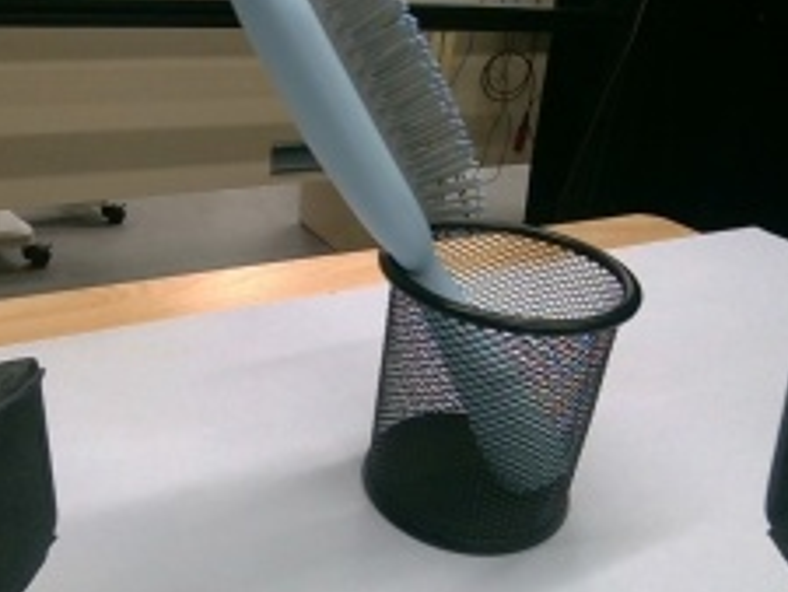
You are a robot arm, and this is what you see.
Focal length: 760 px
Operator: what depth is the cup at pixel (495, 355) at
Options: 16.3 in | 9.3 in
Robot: 9.3 in
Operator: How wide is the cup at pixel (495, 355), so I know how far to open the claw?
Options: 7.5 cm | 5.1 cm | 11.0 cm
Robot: 7.5 cm
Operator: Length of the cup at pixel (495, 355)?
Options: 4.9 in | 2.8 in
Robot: 4.9 in
